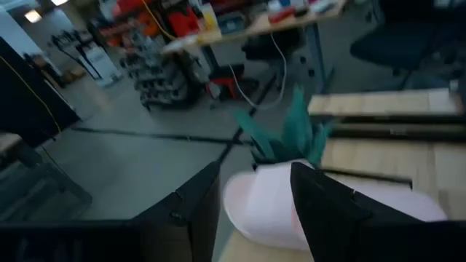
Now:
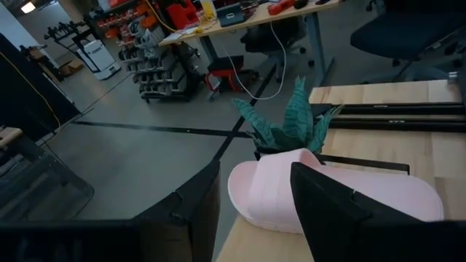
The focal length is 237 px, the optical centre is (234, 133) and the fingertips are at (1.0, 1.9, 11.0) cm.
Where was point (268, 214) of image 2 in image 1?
[265, 229]
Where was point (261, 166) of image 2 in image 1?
[259, 178]
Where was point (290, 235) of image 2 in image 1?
[287, 250]
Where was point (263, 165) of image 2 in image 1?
[260, 177]
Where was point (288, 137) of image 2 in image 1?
[287, 147]
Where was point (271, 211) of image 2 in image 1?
[267, 226]
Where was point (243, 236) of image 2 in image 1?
[240, 251]
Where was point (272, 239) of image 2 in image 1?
[270, 254]
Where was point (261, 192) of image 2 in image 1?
[257, 206]
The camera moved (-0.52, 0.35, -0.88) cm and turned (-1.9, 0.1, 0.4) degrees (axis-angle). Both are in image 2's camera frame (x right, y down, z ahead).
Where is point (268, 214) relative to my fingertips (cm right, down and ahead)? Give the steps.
Match in image 1: (265, 229)
Lens distortion: small
With the camera's turn undone = (265, 229) rotated by (1.9, -0.1, -0.4) degrees = (265, 220)
Shift in y = 220 - 214 = 6 px, too small to triangulate
Depth by eye ≈ 27.8 cm
Right of the camera = (x - centre x) × depth / focal length = (268 - 234) × 27.8 / 237 = 4.0 cm
Down from the camera = (y - centre y) × depth / focal length = (214 - 133) × 27.8 / 237 = 9.5 cm
Offset = (right, down, depth) - fingertips = (4.0, 9.5, 27.8) - (1.0, 1.9, 11.0) = (3.0, 7.6, 16.8) cm
Between the fingers? no
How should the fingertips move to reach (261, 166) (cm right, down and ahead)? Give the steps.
Match in image 1: (259, 178)
Lens distortion: small
With the camera's turn undone = (259, 178) rotated by (1.9, -0.1, -0.4) degrees = (259, 170)
Shift in y = 170 - 166 = 4 px, too small to triangulate
Depth by eye ≈ 31.5 cm
Right of the camera = (x - centre x) × depth / focal length = (261 - 234) × 31.5 / 237 = 3.6 cm
Down from the camera = (y - centre y) × depth / focal length = (166 - 133) × 31.5 / 237 = 4.4 cm
Offset = (right, down, depth) - fingertips = (3.6, 4.4, 31.5) - (1.0, 1.9, 11.0) = (2.6, 2.5, 20.5) cm
Between the fingers? no
